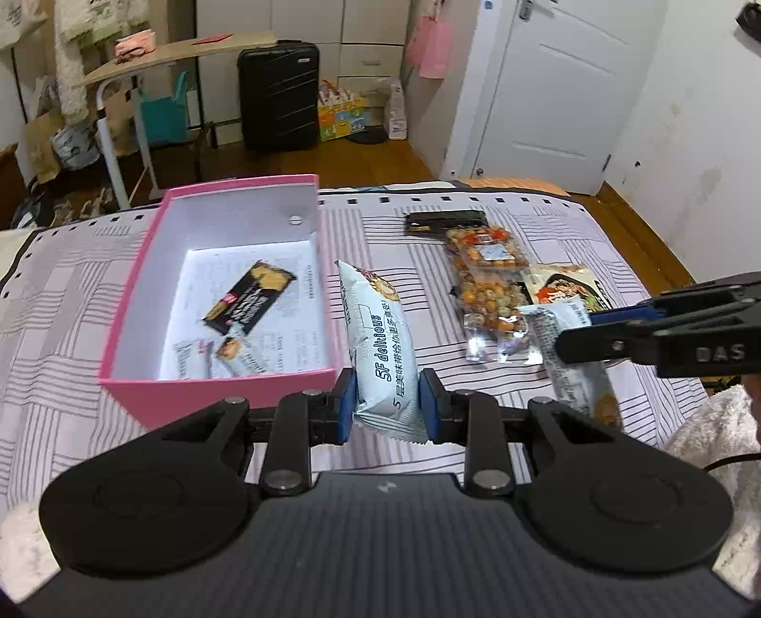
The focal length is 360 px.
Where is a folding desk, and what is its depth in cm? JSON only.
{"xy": [157, 57], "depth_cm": 64.9}
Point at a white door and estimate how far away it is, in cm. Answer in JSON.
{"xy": [561, 85], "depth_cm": 123.5}
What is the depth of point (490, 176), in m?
1.56
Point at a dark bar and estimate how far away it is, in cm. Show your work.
Location: (444, 221)
Edge pixels: (405, 226), (488, 223)
Span in the image = sqrt((488 - 405)^2 + (226 - 223)^2) = 83 px
Physical span ≈ 12.5 cm
Distance = focal length * physical span / span in the image = 360 * 12.5 / 83 = 54.2 cm
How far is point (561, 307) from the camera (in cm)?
16.9
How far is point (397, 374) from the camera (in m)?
0.15
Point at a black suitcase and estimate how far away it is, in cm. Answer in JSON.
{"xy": [278, 95], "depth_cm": 134.7}
